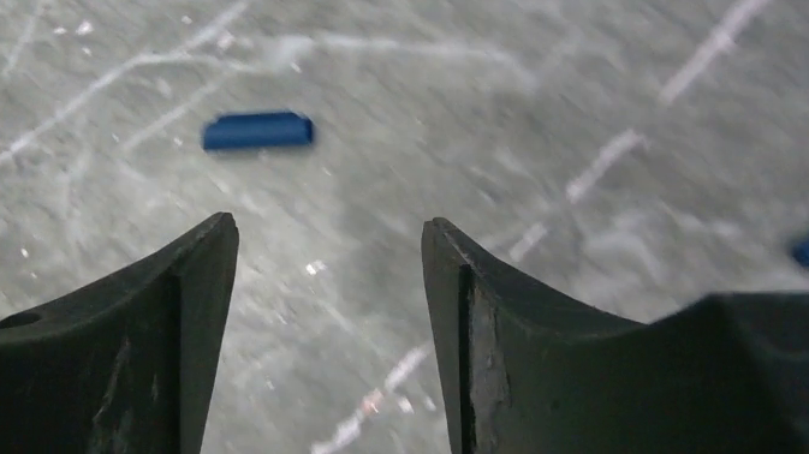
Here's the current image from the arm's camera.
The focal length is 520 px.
Input: which way to nudge the arm for the blue cap at 259,132, left or right
Tell me briefly.
Output: That's left.
Input: would 0.04 metres of forward travel leave the gripper short of the blue cap at 259,132
Output: Yes
